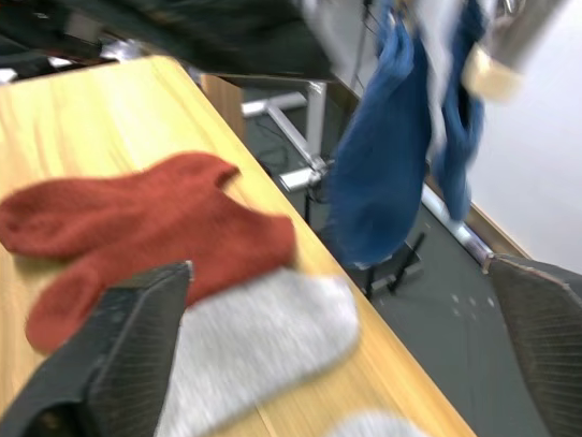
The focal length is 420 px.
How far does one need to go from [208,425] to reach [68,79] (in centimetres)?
42.7

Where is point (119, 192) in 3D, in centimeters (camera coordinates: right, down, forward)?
(-14.4, -2.1, 35.7)

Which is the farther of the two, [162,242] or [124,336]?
[162,242]

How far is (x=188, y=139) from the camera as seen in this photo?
0.43m

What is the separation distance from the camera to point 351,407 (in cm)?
24.2

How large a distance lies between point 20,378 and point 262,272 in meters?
0.16

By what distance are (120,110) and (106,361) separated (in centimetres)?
44.5

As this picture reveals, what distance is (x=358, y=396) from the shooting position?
0.25 metres

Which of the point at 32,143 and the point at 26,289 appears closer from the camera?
the point at 26,289

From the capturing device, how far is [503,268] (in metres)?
0.10

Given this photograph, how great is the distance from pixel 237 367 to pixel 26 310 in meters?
0.15

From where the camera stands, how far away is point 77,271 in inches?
11.28

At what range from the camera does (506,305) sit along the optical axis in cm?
9.5

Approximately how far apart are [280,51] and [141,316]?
0.07 metres

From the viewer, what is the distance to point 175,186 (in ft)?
1.21

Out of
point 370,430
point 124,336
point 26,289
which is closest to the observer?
point 124,336

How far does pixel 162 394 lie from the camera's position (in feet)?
0.28

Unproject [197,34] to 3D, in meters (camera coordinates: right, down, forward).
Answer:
(-0.021, -0.041, 0.094)

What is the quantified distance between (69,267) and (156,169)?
12.5 centimetres

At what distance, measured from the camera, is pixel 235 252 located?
309 mm

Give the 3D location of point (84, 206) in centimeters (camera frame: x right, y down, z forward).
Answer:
(-16.5, -0.9, 33.9)

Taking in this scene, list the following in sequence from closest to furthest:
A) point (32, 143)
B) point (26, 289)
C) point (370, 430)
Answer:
point (370, 430) → point (26, 289) → point (32, 143)
